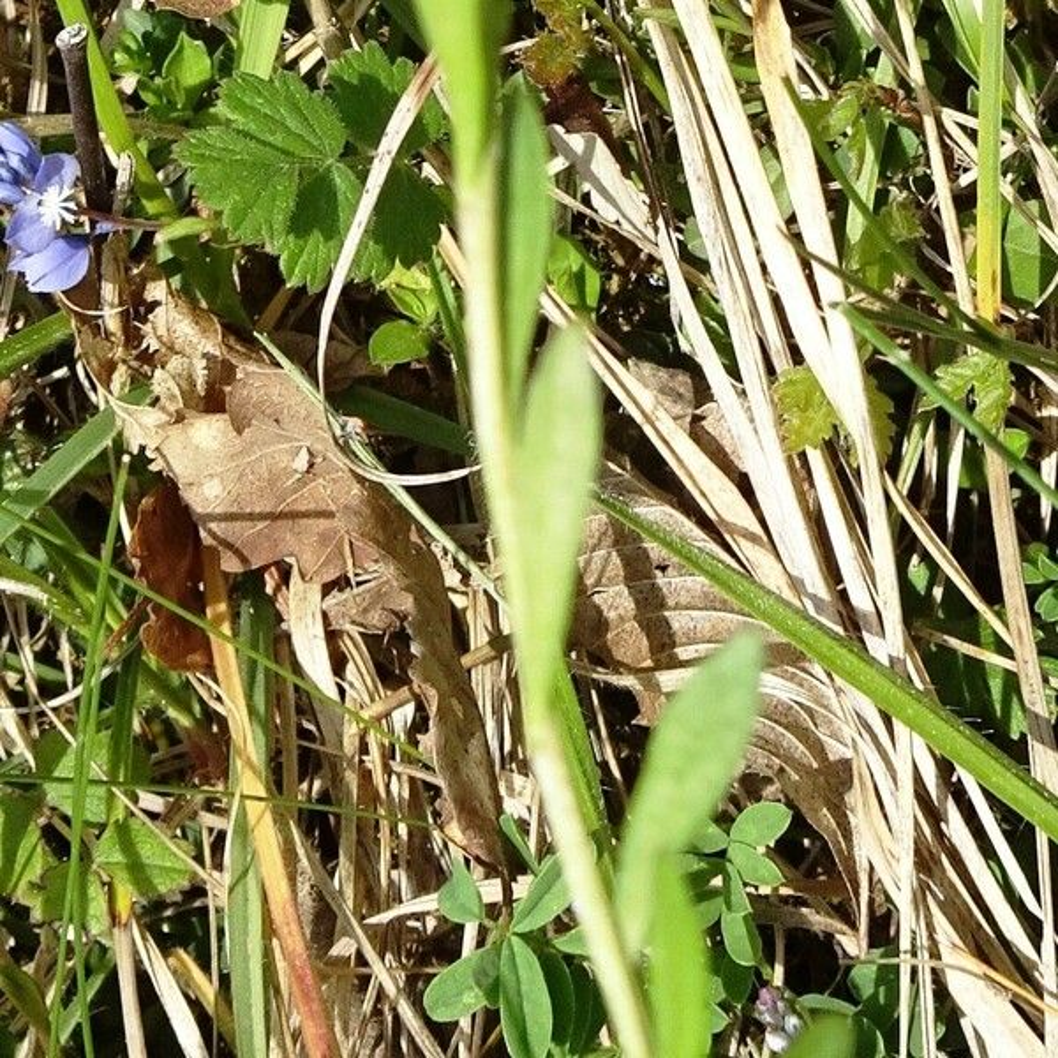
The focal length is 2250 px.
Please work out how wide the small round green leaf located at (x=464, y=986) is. 0.7 centimetres.
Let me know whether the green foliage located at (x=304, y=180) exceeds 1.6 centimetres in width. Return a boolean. True
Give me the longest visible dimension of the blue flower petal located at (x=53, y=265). 1.1 centimetres.
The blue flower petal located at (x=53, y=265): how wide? 0.6 centimetres.
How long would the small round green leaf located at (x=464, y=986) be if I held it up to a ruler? 1.3 centimetres.
